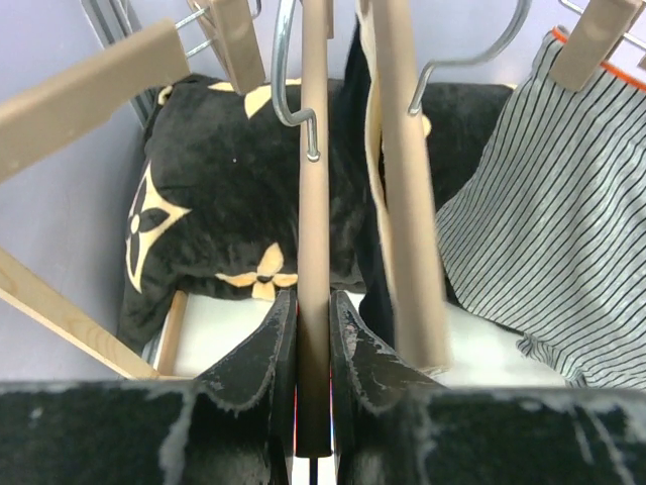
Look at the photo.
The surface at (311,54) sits 0.16 meters from the camera.
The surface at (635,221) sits 0.25 meters from the camera.
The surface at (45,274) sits 0.47 meters from the camera.
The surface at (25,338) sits 0.45 meters from the camera.
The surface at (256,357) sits 0.09 meters from the camera.
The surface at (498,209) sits 0.32 meters from the camera.
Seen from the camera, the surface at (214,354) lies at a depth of 0.61 meters.
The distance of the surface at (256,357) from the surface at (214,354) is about 0.56 meters.
